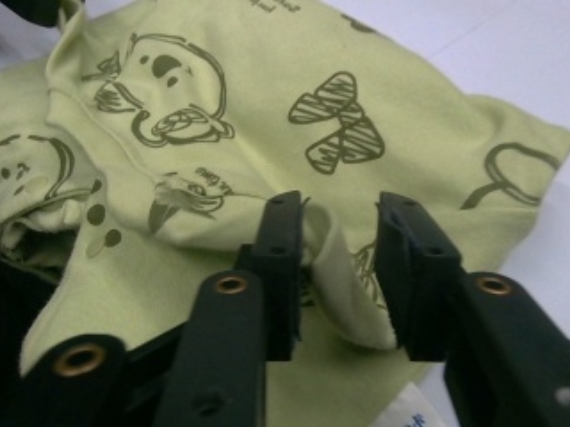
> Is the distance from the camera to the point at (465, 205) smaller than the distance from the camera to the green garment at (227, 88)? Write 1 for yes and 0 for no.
1
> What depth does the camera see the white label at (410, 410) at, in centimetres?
Around 9.7 centimetres.
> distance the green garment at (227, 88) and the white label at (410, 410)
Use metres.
Best guess: 0.154 metres.
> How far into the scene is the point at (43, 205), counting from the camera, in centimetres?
15.8 centimetres or so.
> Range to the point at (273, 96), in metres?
0.179 metres.
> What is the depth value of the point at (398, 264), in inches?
The depth is 3.4 inches.
